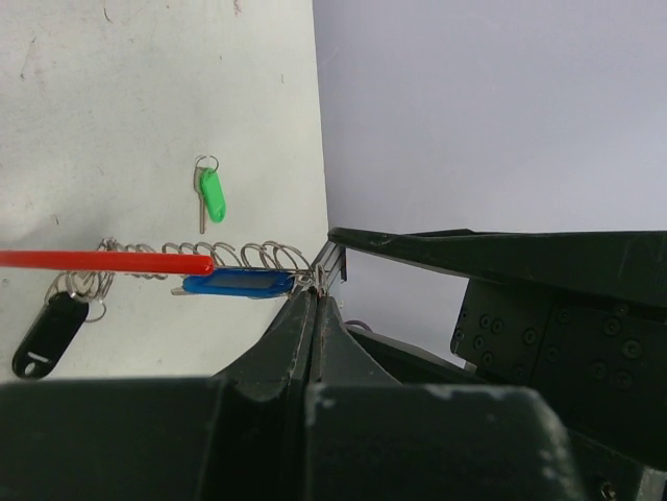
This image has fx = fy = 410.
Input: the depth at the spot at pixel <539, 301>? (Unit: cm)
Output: 15.4
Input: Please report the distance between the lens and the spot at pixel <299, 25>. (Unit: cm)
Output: 45.9
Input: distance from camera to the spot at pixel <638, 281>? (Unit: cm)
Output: 11.6
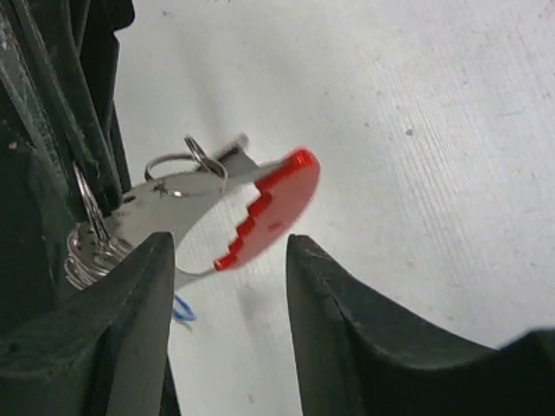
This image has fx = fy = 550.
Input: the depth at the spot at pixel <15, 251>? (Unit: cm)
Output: 46.6
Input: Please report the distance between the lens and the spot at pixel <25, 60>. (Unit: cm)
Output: 12.1
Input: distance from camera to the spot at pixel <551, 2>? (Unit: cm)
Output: 38.7
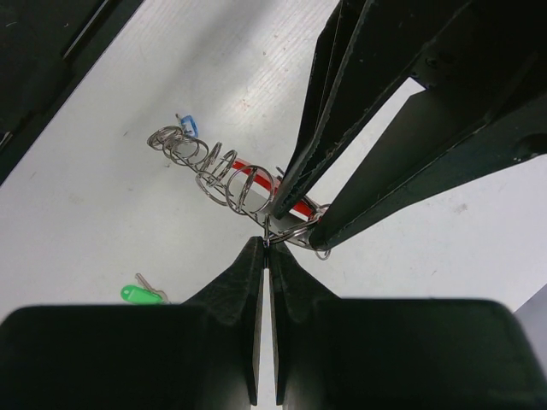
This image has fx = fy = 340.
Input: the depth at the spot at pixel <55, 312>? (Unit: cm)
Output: 3.3
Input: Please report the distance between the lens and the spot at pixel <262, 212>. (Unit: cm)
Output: 15.7
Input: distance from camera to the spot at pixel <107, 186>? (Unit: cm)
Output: 34.3
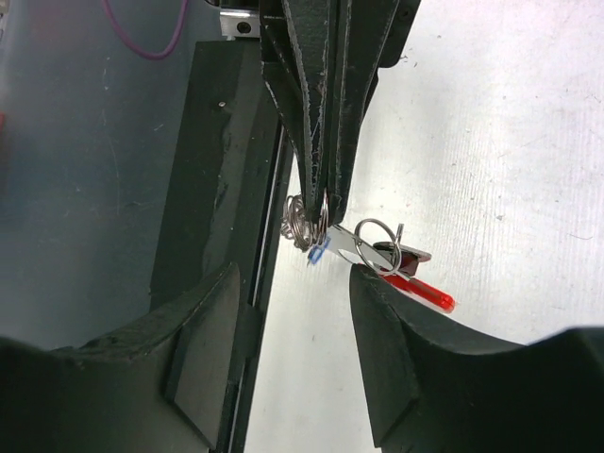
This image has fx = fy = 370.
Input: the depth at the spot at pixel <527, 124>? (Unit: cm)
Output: 36.4
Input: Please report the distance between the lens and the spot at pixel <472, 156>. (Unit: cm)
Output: 37.5
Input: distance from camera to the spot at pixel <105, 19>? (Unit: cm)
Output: 54.3
